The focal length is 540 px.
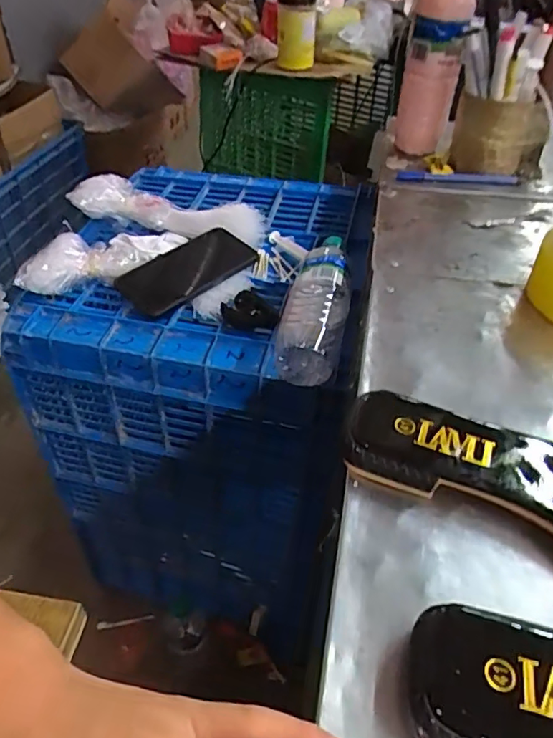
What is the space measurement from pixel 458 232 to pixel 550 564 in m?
0.37

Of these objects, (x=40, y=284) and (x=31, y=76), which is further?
(x=31, y=76)

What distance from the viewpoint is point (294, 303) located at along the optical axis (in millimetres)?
558

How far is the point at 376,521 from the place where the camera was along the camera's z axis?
31.8 centimetres

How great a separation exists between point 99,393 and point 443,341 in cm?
39.9

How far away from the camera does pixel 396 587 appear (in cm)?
28.6

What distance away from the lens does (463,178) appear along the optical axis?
0.65 m

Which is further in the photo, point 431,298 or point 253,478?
point 253,478

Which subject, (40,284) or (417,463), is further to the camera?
(40,284)

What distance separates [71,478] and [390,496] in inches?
23.21

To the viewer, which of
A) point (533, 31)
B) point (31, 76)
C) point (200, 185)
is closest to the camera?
point (533, 31)

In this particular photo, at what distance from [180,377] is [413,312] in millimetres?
264

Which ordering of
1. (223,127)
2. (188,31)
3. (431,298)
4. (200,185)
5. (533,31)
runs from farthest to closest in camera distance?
1. (223,127)
2. (188,31)
3. (200,185)
4. (533,31)
5. (431,298)

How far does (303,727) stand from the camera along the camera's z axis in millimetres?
231

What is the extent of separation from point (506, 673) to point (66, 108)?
2.13 m

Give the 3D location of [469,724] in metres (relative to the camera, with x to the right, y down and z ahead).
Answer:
(0.079, 0.146, 0.222)

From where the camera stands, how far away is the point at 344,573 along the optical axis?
0.944ft

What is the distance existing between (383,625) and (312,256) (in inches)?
16.85

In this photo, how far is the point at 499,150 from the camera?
2.020 ft

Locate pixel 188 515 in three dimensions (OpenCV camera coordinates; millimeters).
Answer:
(-128, 212, 785)

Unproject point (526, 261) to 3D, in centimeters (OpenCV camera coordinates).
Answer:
(24.1, -10.4, 52.4)

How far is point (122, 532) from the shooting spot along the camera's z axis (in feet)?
2.79

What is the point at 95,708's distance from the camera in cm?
22.9
